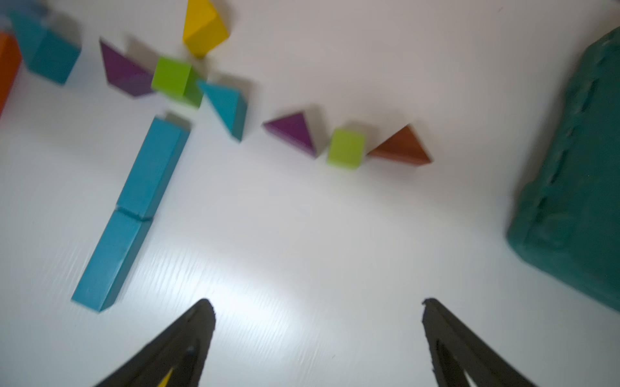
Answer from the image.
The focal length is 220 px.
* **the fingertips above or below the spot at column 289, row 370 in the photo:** above
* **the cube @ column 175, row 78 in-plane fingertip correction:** 13.1 centimetres to the left, 8.4 centimetres up
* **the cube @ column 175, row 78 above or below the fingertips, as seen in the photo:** above
